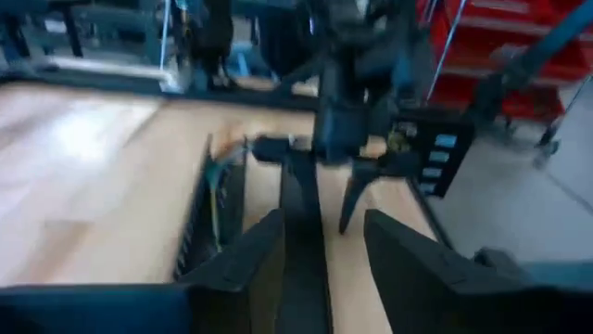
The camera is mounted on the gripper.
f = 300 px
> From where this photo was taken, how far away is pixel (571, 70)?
Estimated at 225.2 cm.
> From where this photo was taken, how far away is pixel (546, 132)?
Estimated at 248.6 cm.
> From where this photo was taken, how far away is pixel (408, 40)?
Estimated at 28.8 cm.
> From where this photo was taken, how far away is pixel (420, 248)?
Estimated at 7.4 cm.
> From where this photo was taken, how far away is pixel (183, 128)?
Estimated at 50.7 cm.
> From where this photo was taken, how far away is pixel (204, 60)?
Estimated at 59.3 cm.
